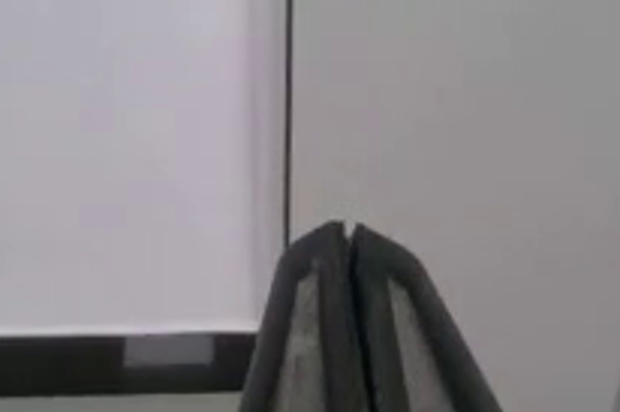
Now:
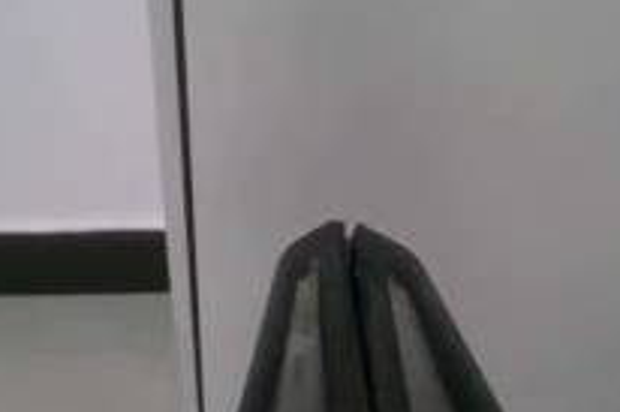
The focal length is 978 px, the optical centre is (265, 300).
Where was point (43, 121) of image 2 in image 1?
[146, 238]
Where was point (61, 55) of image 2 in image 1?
[166, 184]
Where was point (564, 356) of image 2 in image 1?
[569, 366]
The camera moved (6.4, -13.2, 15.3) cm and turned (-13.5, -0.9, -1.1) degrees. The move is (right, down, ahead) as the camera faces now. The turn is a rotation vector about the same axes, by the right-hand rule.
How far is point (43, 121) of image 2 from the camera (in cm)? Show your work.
In image 1: (146, 238)
Lens distortion: small
Without the rotation = (146, 238) rotated by (13.5, 0.9, 1.1) degrees = (160, -3)
Disparity in y = -3 - 121 = -124 px
Pixels from centre = -3 - 300 = -303 px
Depth = (focal length * move down - pixels from centre * move ahead) / disparity = (978 * (-13.2) - (-303) * 15.3) / (-124) = (-12909.6 - (-4635.9)) / (-124) = -8273.7 / (-124) = 66.7 cm
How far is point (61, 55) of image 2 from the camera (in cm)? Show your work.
In image 1: (166, 184)
Lens distortion: small
Without the rotation = (166, 184) rotated by (13.5, 0.9, 1.1) degrees = (181, -63)
Disparity in x = 181 - 61 = 120 px
Pixels from centre = 181 - 265 = -84 px
Depth = (focal length * move right - pixels from centre * move ahead) / disparity = (978 * 6.4 - (-84) * 15.3) / 120 = (6259.2 - (-1285.2)) / 120 = 7544.4 / 120 = 62.9 cm
